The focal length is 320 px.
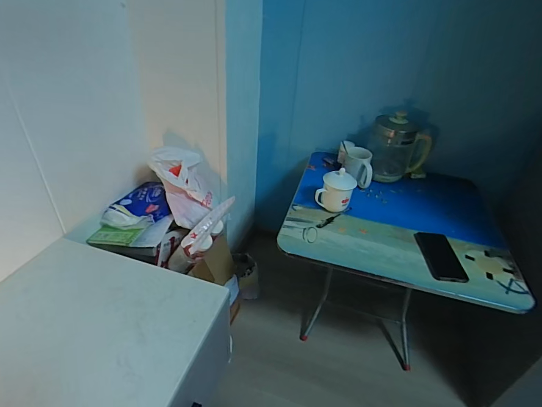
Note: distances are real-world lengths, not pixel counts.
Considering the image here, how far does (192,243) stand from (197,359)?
295 mm

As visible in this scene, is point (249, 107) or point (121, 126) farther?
point (249, 107)

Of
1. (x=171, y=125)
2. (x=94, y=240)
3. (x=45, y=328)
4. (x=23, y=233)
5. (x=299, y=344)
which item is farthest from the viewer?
(x=299, y=344)

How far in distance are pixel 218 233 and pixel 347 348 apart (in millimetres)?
695

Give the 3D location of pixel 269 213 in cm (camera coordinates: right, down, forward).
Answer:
(-0.5, 4.4, 149.5)

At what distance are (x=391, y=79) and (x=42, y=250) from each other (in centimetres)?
118.5

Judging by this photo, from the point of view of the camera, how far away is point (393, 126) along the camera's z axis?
107.1cm

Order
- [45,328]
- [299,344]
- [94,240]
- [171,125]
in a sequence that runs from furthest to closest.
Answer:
[299,344], [171,125], [94,240], [45,328]

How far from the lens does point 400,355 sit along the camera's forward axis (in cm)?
121.0

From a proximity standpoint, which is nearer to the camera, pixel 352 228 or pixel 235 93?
pixel 352 228

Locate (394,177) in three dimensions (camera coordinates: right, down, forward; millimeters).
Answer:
(457, -98, 1186)

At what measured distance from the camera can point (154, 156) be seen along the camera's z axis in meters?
1.063

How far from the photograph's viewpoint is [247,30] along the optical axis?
1051 millimetres

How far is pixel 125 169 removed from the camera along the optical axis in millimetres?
1093

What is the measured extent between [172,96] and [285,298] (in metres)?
0.886

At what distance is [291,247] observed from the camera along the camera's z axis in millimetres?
836

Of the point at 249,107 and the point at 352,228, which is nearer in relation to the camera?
the point at 352,228

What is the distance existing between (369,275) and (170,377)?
49.8 centimetres

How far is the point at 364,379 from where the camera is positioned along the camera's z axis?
3.735 ft

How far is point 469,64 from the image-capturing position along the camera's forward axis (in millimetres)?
958

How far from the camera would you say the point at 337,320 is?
1.281 meters

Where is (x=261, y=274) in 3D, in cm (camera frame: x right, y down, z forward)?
(-3.9, 30.3, 136.8)

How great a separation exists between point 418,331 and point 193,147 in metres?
1.138
